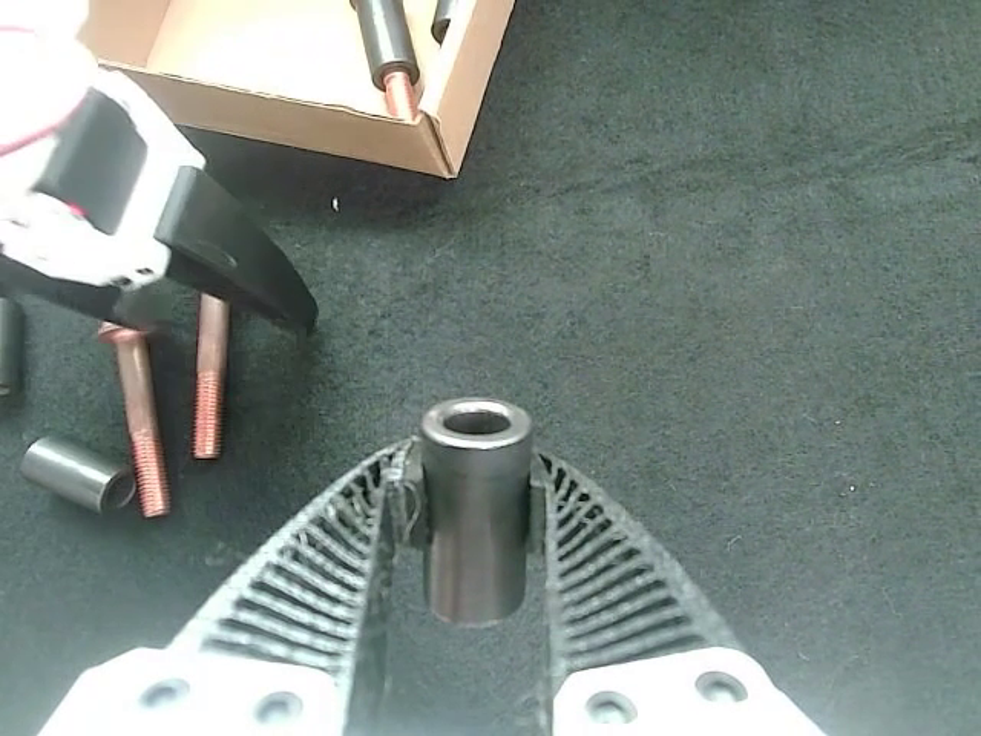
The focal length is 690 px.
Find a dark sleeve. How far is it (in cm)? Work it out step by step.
Pixel: (475, 528)
Endpoints: (476, 397), (476, 626)
Apparent span = 626 - 397 = 229 px
True span: about 4.2 cm
Depth = focal length * true span / apparent span = 690 * 4.2 / 229 = 12.7 cm
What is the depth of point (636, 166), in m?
0.251
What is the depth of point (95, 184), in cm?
16.7
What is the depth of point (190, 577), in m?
0.240
